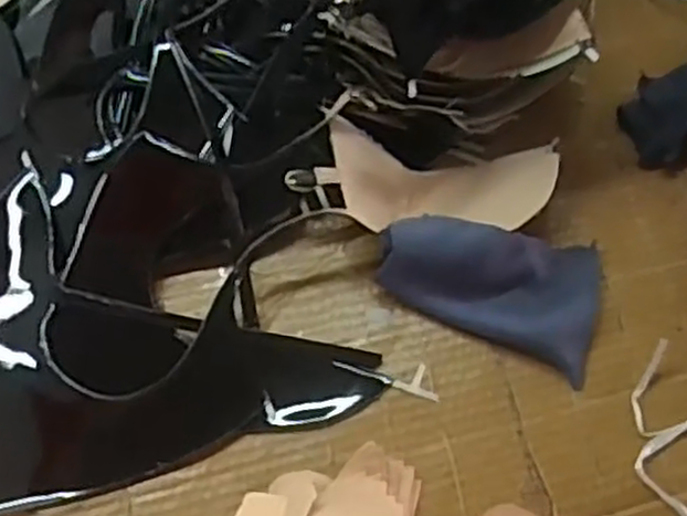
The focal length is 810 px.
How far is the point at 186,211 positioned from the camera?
20.91 inches

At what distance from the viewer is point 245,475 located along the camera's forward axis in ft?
1.551

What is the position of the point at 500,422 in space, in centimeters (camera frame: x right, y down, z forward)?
(9.6, 10.1, 48.1)

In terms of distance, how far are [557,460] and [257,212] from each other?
0.793 feet

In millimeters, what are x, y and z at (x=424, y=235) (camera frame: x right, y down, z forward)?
(51, -12, 502)

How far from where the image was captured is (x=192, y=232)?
0.529 metres

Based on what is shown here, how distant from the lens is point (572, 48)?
482 mm

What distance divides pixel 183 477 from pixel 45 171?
0.222 m

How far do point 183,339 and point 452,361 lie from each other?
166 mm

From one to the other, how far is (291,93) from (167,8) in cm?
10.5

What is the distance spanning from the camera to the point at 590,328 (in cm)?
50.0

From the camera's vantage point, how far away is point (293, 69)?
1.770 ft

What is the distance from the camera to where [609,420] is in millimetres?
479

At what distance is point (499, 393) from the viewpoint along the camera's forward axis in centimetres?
49.2

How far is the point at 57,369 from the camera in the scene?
0.502 m

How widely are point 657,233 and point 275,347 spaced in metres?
0.267

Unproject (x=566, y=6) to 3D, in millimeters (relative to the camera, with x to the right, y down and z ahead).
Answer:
(127, -140, 477)
